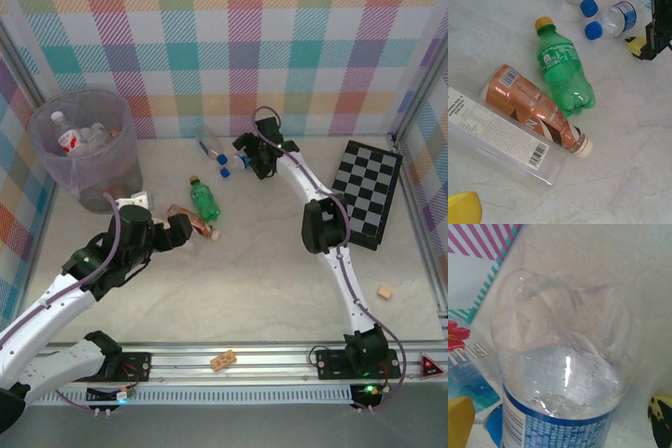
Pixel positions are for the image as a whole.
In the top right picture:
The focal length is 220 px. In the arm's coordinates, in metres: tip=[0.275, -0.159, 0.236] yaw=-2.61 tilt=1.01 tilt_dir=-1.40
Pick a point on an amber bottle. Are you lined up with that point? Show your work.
Amber bottle: pixel (531, 110)
Spot straight below the gripper: (499, 220)
Error right in the image ≈ 0.009 m
Error up in the image ≈ 0.121 m
Image right, in the arm's axes = (cos(yaw), sin(yaw)) = (cos(-2.61), sin(-2.61)) = (-0.862, -0.507)
Image up, in the arm's axes = (-sin(yaw), cos(yaw)) = (0.507, -0.862)
Move = error right · image right + error up · image up = 0.009 · (-0.862, -0.507) + 0.121 · (0.507, -0.862) = (0.054, -0.109) m
Goal = tip + move = (0.275, -0.159) + (0.054, -0.109) = (0.329, -0.268) m
Distance to move = √(0.054² + (-0.109)²) = 0.122 m
Lined up (within 0.02 m)? 0.122 ≥ 0.02, so no
